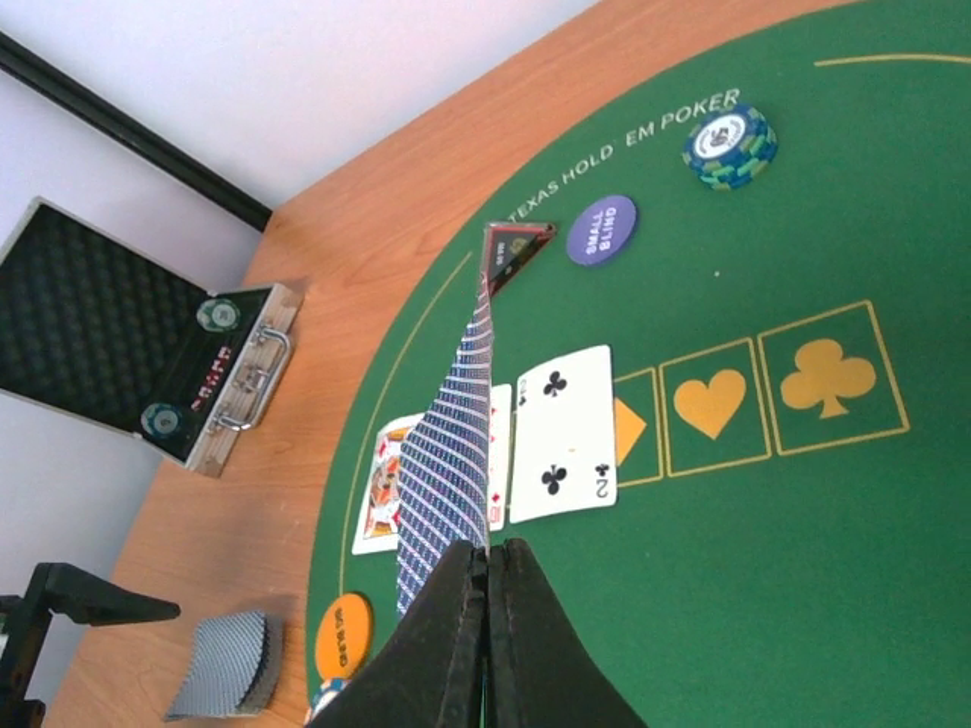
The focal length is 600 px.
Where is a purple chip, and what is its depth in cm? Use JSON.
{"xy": [601, 231], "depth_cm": 34.4}
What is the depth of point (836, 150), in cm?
26.5
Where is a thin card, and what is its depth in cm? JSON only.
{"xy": [565, 451], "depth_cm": 29.1}
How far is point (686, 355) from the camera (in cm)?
27.1
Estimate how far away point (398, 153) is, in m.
0.63
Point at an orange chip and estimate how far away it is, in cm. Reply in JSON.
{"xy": [345, 633], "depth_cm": 34.1}
